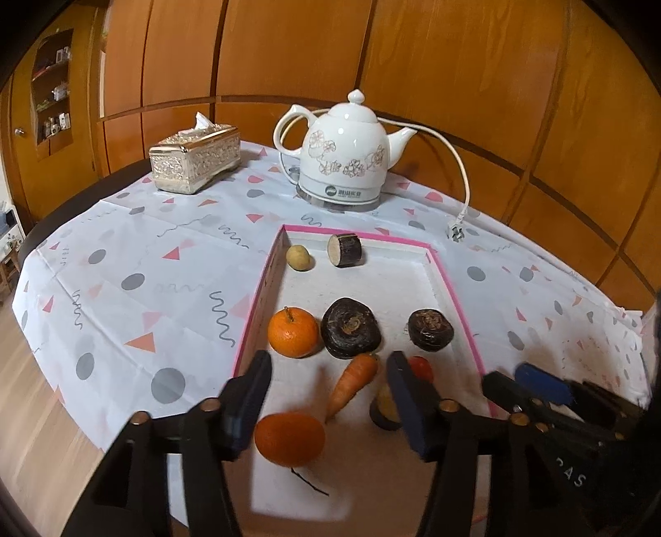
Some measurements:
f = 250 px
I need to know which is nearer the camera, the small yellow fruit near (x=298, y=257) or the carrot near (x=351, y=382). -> carrot
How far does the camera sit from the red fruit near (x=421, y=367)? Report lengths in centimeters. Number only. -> 18
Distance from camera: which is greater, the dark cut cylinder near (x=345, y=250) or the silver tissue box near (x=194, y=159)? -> silver tissue box
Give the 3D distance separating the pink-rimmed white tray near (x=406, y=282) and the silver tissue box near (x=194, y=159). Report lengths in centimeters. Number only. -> 39
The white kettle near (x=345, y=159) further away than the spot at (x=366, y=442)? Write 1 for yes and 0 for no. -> 1
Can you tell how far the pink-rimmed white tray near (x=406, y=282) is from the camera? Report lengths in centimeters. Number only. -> 28
